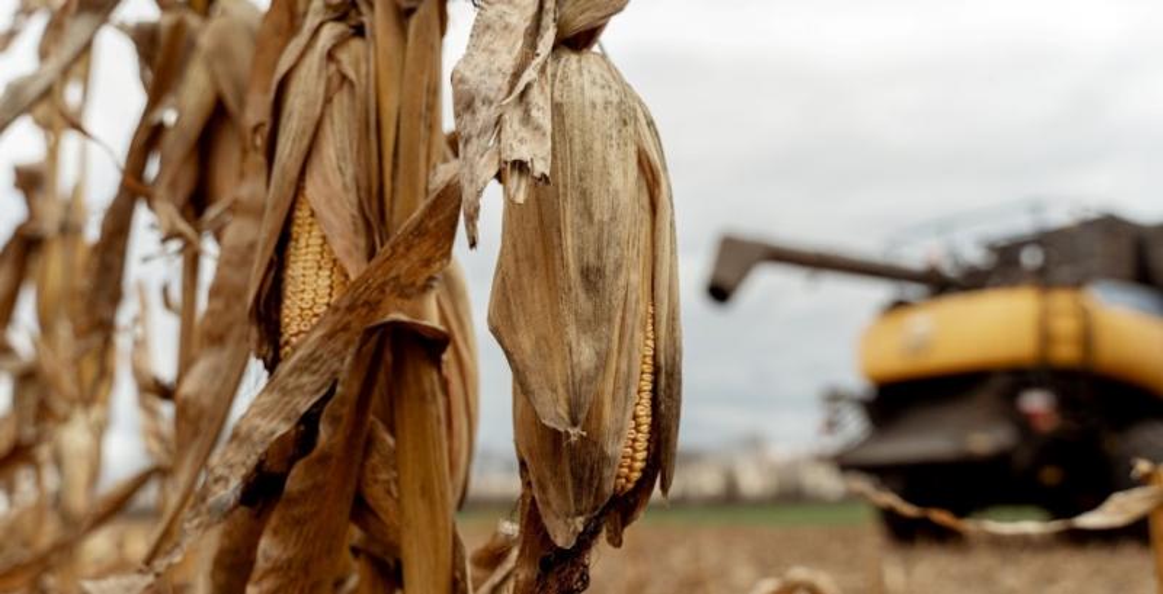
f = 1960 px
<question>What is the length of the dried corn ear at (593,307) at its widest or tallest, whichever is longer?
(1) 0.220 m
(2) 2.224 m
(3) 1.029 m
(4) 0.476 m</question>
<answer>(1) 0.220 m</answer>
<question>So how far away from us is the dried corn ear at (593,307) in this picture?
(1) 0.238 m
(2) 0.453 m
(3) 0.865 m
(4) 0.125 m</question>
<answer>(3) 0.865 m</answer>
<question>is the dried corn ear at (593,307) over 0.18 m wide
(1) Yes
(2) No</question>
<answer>(2) No</answer>
